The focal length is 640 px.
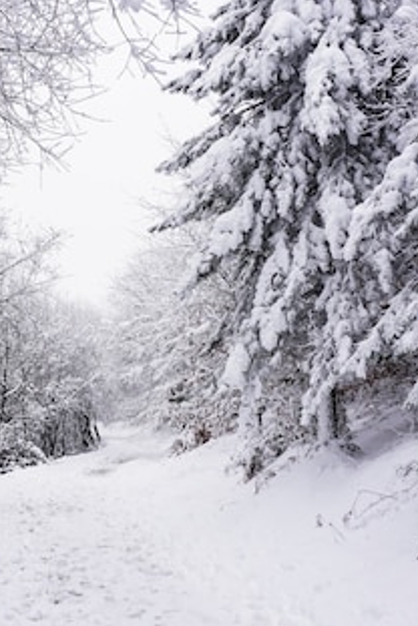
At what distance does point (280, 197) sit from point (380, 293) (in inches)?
79.9

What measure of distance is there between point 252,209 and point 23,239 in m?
13.2

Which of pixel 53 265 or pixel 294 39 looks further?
pixel 53 265

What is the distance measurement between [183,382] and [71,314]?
106 ft

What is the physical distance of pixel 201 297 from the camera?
1515 centimetres

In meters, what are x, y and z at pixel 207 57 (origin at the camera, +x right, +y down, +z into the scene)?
(-0.04, -4.36, 10.86)

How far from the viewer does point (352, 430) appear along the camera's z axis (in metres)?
10.8

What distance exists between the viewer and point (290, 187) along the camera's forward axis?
971cm

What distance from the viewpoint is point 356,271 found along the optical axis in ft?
30.5

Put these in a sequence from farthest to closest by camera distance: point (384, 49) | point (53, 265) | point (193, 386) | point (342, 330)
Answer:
point (53, 265) → point (193, 386) → point (342, 330) → point (384, 49)

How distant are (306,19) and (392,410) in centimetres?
630

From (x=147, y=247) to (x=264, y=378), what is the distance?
18479 millimetres

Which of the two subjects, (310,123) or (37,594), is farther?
(310,123)

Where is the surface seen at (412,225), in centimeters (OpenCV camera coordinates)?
(220, -96, 725)

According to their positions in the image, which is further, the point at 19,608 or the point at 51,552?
the point at 51,552

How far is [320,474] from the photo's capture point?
9.83 metres

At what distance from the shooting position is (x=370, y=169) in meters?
9.96

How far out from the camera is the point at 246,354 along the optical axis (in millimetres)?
10130

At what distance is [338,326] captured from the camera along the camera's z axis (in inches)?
351

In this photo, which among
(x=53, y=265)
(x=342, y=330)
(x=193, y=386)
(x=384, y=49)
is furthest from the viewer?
(x=53, y=265)

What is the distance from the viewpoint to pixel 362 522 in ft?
26.4

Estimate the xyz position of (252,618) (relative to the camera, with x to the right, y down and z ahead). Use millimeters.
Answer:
(429, 3178, 6733)

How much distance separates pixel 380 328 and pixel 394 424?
131 inches
